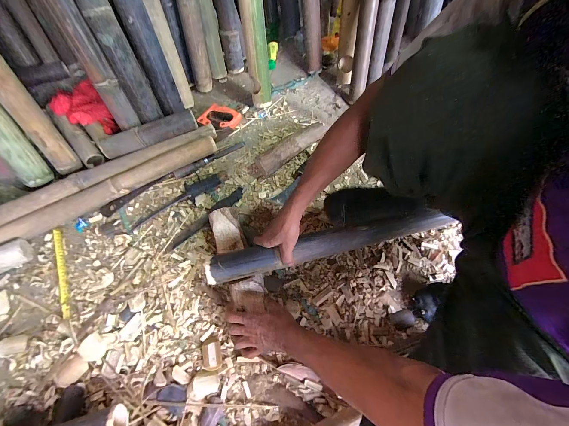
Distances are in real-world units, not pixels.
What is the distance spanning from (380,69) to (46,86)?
1.145m

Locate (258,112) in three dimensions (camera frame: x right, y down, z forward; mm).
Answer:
(-92, -352, 868)

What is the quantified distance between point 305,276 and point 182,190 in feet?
1.420

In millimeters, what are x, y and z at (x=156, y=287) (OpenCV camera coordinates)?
(-311, 181, 604)

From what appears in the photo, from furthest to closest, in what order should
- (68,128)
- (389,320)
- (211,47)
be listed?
(211,47) → (68,128) → (389,320)

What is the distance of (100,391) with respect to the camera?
512 millimetres

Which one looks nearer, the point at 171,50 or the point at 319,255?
the point at 319,255

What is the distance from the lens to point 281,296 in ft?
1.983

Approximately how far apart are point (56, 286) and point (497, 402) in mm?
826

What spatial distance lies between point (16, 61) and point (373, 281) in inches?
54.23

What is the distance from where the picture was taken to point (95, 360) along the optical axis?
1.749ft

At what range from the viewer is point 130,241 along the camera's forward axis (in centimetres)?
65.6

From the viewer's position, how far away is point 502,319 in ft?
1.237

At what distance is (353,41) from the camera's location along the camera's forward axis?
82.5cm

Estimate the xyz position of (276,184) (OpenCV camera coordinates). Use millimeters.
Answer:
(-24, -89, 760)

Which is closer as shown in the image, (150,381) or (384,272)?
(150,381)

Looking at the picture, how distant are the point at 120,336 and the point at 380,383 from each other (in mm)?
548

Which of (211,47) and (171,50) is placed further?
(211,47)

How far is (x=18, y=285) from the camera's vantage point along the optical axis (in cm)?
59.9

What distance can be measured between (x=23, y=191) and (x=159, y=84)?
0.502m

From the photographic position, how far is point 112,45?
607mm

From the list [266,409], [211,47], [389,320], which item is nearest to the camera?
[266,409]

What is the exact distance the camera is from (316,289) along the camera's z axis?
0.619m
